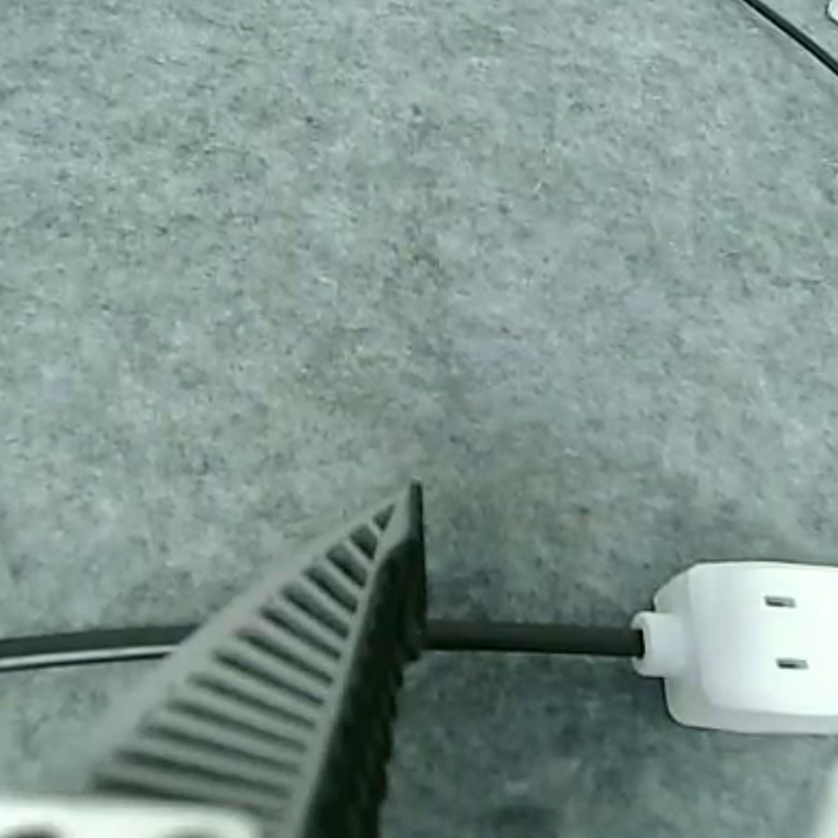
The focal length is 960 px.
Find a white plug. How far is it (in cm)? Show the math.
Pixel: (757, 646)
Edges: (749, 732), (754, 563)
Apparent span = √((754 - 749)² + (732 - 563)²) = 169 px
True span ≈ 3.1 cm
Distance = focal length × true span / apparent span = 960 × 3.1 / 169 = 17.6 cm
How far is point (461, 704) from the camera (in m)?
0.18
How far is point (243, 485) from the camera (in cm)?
18.6
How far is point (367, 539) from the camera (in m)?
0.11
